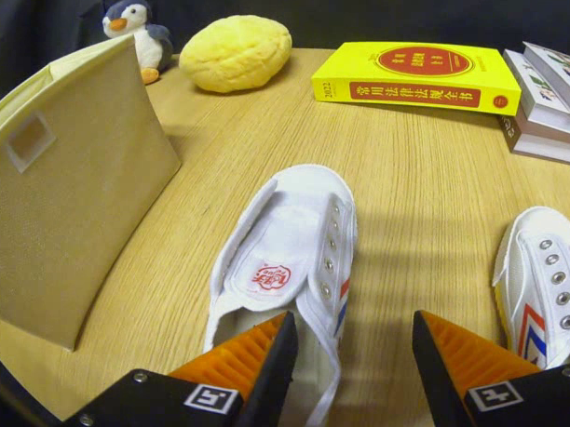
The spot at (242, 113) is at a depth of 39 cm.
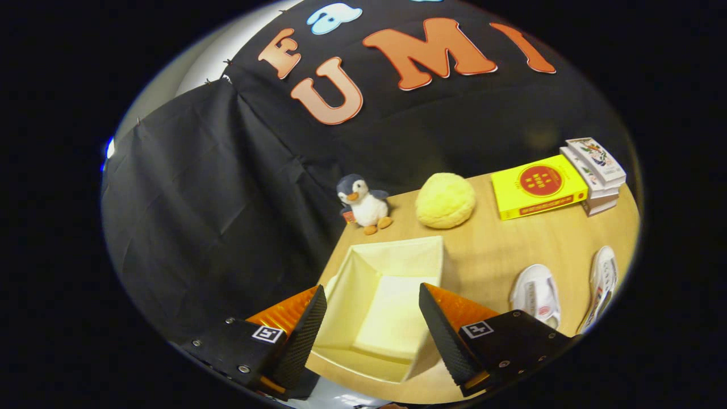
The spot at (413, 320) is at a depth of 32 cm.
